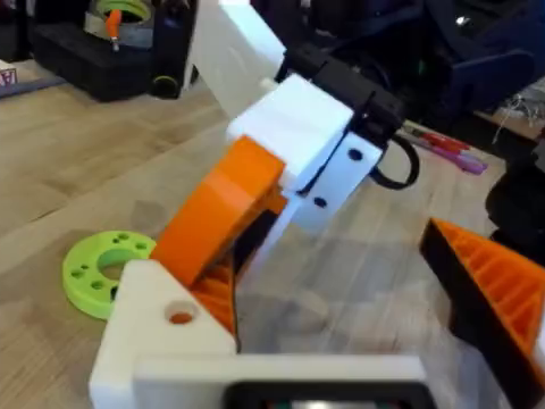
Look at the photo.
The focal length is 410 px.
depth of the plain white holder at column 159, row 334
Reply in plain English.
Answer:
About 10 cm.
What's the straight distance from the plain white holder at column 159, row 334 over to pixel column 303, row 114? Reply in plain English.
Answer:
Roughly 10 cm in a straight line.
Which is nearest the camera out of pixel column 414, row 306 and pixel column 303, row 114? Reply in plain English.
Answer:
Pixel column 303, row 114 is closer.
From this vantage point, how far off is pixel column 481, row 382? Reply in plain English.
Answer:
Somewhere near 38 cm.
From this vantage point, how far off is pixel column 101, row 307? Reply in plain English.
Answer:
30 cm from the camera.
